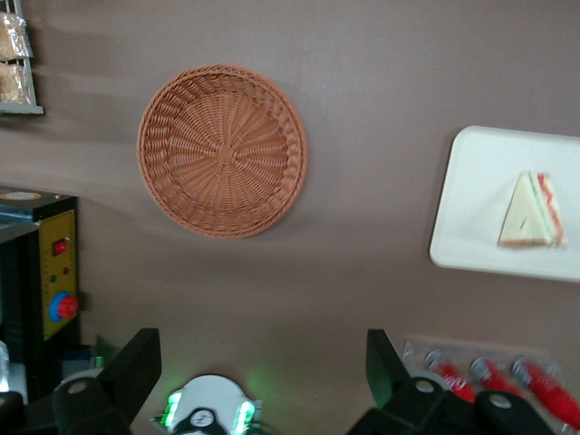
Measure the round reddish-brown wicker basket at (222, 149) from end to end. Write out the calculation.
Real size ≈ 29.1 cm
Endpoints: (222, 64), (222, 237)
Size in pixels = 237 − 64 = 173 px
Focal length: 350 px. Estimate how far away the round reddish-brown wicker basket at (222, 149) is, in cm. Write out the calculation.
Distance from the camera = focal length × real size / size in pixels = 350 × 29.1 / 173 = 58.9 cm
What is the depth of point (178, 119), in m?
0.623
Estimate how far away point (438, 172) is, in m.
0.654
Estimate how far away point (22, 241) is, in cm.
56.3
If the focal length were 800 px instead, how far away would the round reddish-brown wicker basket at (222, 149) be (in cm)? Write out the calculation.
Distance from the camera = focal length × real size / size in pixels = 800 × 29.1 / 173 = 134.6 cm
